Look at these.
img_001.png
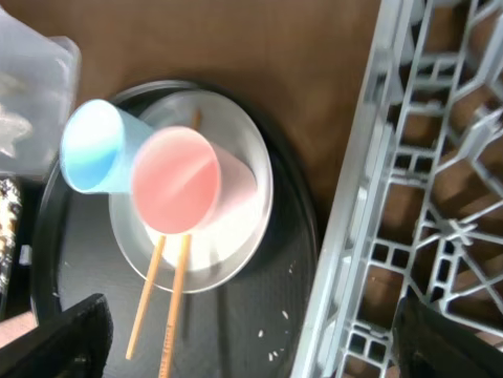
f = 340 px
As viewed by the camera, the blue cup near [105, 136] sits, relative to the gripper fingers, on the left.
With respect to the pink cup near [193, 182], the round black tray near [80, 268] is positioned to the left in the frame.
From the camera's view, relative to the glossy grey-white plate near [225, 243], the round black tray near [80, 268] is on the left.
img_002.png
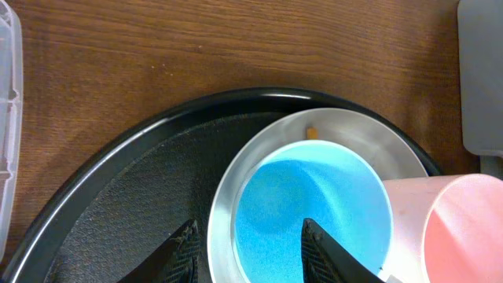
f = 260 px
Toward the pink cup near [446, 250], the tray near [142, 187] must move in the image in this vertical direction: down.
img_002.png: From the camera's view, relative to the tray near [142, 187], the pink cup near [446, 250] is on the right.
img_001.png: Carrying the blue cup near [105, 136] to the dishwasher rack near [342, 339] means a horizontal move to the right in the frame.
